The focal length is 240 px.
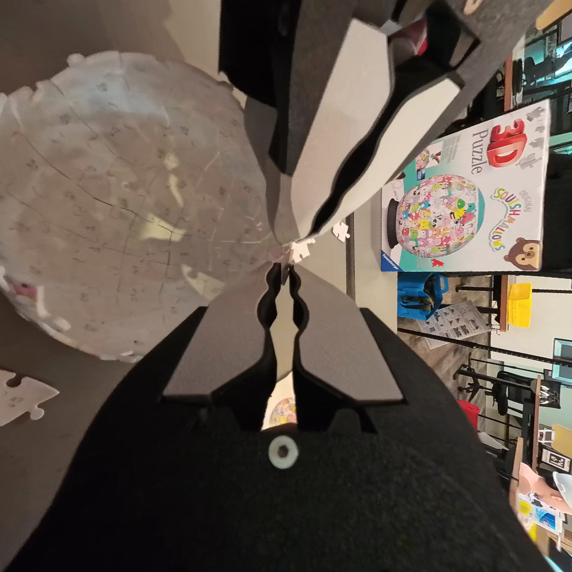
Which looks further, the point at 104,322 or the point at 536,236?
the point at 536,236

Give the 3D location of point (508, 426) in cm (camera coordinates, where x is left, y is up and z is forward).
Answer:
(-357.7, -224.9, 385.0)

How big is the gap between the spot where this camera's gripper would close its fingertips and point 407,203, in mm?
334

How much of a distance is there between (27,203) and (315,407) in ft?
0.492

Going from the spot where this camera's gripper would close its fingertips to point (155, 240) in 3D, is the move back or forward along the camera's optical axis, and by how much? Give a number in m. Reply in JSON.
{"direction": "forward", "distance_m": 0.023}

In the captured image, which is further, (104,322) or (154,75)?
(104,322)

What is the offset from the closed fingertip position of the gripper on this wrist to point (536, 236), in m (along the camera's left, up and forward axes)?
(-0.294, 0.047, 0.138)

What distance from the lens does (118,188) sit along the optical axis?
142mm

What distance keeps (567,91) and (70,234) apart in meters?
1.868

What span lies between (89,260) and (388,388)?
0.534ft

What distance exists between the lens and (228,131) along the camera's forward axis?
12.7 centimetres

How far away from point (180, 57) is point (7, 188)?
0.163 metres

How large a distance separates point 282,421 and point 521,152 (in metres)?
0.423

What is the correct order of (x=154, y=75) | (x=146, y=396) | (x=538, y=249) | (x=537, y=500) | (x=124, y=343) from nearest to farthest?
(x=146, y=396)
(x=154, y=75)
(x=124, y=343)
(x=538, y=249)
(x=537, y=500)

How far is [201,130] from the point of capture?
5.02 inches

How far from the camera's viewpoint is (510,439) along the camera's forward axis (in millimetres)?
3825

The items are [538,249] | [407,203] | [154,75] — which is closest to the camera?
[154,75]

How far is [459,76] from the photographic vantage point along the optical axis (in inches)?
3.32

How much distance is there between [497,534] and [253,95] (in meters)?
0.122

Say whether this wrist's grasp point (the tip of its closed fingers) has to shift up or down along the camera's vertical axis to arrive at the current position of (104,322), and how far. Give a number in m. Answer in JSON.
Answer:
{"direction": "down", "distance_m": 0.030}

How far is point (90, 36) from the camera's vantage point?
148 millimetres

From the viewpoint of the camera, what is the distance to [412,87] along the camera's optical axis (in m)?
0.081

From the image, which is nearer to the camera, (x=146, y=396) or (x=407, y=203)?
(x=146, y=396)

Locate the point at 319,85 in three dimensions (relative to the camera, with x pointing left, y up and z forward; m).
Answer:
(-0.009, 0.054, 0.064)

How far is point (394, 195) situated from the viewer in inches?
15.67

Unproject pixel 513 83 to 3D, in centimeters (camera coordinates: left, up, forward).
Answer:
(-144.1, 128.4, 152.0)

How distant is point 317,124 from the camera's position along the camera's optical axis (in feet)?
0.242
